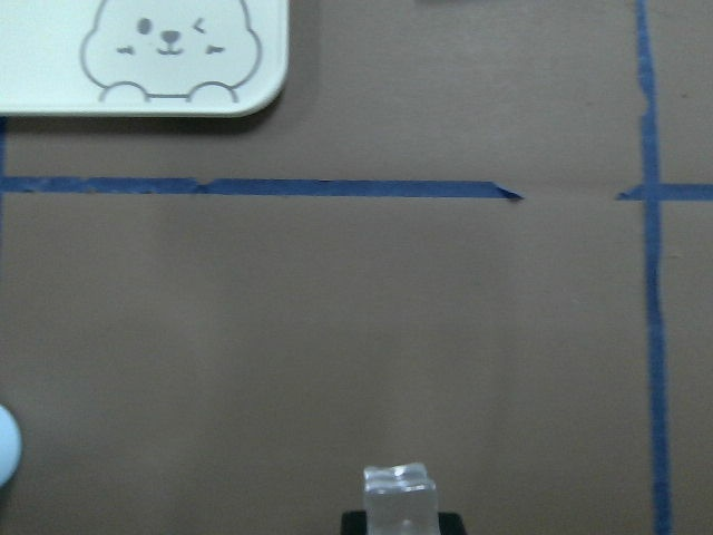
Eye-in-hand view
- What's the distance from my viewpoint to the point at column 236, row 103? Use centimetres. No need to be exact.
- approx. 31 centimetres
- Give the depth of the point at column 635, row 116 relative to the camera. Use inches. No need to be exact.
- approx. 12 inches
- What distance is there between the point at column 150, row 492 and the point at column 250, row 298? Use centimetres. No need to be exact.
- approx. 13 centimetres
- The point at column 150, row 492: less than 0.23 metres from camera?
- no
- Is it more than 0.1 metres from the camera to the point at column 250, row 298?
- yes
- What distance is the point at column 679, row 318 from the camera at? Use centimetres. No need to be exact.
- approx. 29 centimetres
